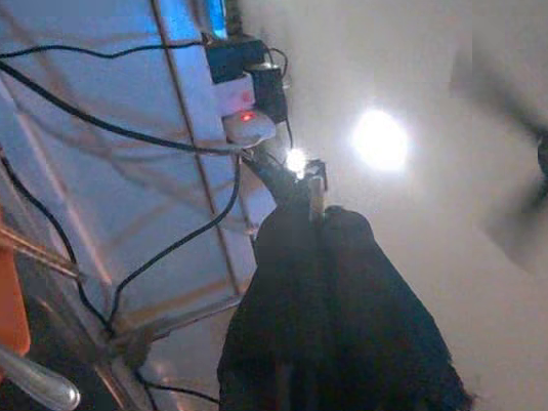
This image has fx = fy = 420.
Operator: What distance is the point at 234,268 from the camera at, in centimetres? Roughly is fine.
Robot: 61 cm from the camera.
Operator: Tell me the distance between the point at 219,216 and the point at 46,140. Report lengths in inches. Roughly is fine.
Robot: My estimate is 9 in.
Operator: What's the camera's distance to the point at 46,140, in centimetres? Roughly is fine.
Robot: The depth is 44 cm.
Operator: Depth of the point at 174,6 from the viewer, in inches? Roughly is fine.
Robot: 16 in.
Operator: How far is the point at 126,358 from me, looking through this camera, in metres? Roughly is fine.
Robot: Its depth is about 0.58 m.
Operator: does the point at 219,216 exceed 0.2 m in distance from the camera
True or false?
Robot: true
